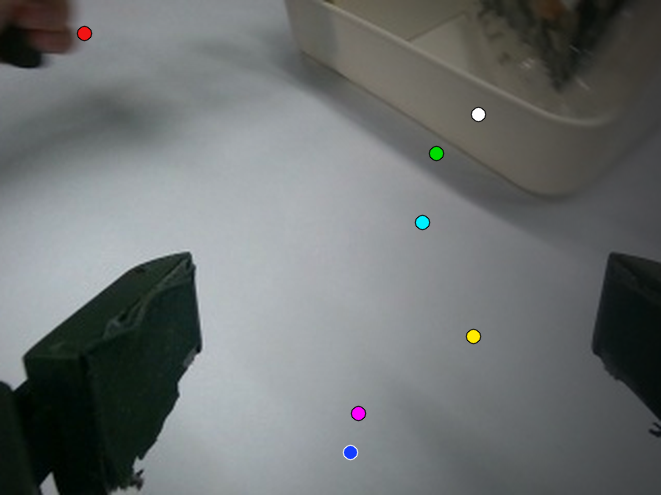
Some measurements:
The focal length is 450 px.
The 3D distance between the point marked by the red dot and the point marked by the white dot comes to 12.8 inches.
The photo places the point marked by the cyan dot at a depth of 8.3 inches.
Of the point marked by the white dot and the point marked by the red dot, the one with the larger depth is the point marked by the red dot.
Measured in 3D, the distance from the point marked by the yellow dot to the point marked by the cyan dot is 2.5 inches.
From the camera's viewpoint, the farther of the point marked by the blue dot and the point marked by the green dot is the point marked by the green dot.
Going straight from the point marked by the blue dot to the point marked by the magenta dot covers 0.5 inches.
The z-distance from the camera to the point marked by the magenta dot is 6.4 inches.
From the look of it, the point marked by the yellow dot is 6.8 inches from the camera.
